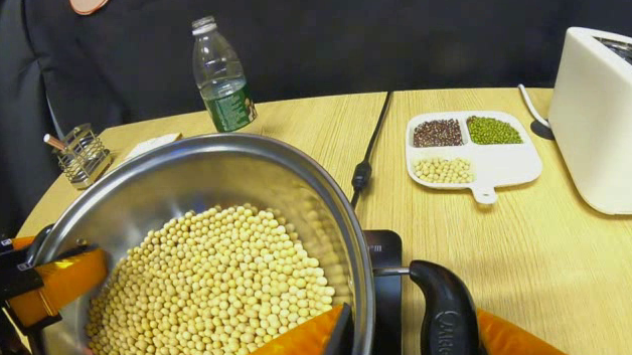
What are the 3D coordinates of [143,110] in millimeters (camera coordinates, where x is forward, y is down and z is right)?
(722, -187, -433)

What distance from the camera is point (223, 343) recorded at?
0.167 meters

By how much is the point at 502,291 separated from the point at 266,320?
0.577 ft

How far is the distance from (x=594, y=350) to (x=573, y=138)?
0.236 metres

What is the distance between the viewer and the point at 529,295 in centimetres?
20.1

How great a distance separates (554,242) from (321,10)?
0.521 m

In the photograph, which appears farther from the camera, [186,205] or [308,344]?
[186,205]

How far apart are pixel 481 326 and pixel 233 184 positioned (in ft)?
0.645

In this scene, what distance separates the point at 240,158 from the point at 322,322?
14.2cm

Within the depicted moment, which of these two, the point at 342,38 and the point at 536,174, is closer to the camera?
the point at 536,174

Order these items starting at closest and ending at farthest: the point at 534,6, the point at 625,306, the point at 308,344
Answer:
the point at 308,344 < the point at 625,306 < the point at 534,6

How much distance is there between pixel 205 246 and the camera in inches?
9.10

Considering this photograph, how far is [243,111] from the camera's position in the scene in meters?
0.329

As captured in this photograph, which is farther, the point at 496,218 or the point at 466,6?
the point at 466,6

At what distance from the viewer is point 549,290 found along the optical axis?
198mm

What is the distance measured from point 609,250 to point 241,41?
65.5 cm

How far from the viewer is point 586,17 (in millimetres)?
373

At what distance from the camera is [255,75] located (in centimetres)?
61.5

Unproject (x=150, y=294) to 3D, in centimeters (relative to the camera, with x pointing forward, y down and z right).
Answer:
(20.7, 9.1, -12.7)

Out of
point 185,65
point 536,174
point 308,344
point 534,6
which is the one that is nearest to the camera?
point 308,344

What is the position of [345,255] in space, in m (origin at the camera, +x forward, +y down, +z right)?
(0.142, 0.039, 0.012)

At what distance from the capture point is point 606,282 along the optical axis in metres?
0.182

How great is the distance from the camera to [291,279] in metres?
0.195
